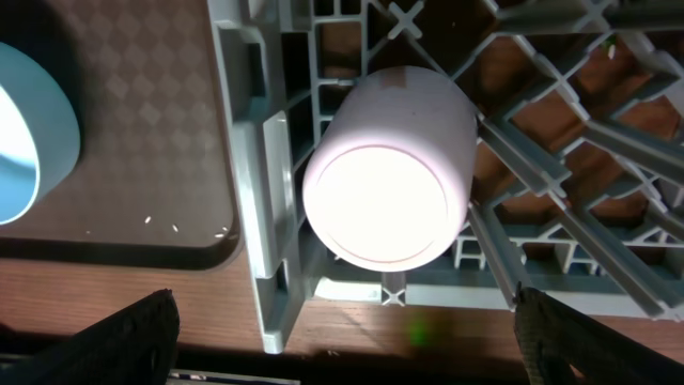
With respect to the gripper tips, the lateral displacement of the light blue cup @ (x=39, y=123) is 170 mm to the left.
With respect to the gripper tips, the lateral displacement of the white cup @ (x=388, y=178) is 16 mm to the right.
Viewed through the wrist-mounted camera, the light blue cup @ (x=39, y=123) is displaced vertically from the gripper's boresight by 25 mm up.
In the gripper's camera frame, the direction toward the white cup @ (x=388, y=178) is up.
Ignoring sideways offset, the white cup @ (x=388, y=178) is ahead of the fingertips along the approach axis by 32 mm.
